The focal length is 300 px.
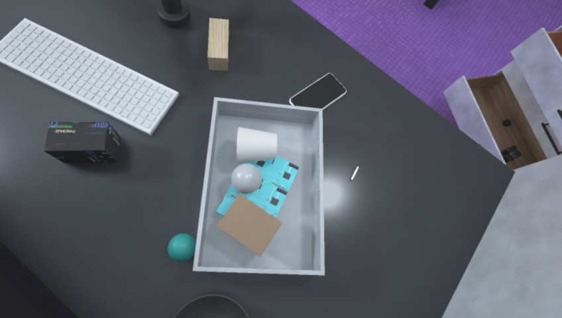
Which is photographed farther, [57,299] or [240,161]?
[57,299]

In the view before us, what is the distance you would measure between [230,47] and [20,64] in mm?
505

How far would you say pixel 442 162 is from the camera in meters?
0.823

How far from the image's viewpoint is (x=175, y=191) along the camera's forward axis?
68.9 cm

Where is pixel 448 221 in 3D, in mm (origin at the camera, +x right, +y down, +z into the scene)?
(429, 160, 768)

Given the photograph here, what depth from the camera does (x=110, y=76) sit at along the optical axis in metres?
0.740

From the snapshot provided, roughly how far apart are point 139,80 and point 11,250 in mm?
447

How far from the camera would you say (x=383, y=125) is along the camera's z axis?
83.3 centimetres

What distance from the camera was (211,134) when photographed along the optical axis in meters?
0.668

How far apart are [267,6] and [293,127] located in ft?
1.327

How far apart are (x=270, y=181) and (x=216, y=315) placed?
0.302m

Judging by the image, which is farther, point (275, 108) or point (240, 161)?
point (275, 108)

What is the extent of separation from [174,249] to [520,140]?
73.01 inches

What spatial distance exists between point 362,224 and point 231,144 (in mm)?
377

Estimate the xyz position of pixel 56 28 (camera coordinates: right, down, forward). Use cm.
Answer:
(-58.3, -33.9, 77.8)

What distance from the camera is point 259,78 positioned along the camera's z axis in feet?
2.696

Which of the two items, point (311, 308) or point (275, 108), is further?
point (275, 108)

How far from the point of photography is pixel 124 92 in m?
0.734

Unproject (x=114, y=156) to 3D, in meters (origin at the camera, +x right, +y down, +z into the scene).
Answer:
(-0.371, -0.005, 0.668)

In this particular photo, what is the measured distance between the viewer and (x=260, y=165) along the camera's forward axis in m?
0.710

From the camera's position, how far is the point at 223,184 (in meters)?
0.708
